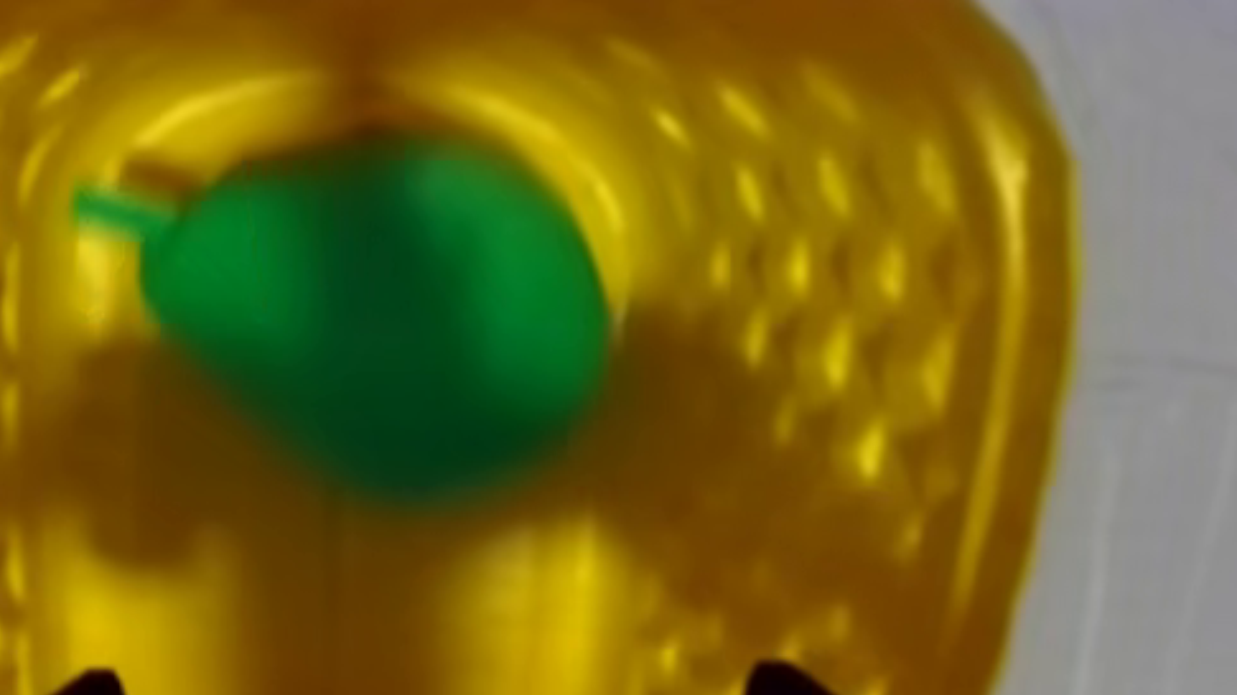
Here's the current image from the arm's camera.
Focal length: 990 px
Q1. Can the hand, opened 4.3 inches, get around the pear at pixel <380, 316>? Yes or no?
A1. yes

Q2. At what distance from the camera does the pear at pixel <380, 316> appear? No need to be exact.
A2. Approximately 8 inches.

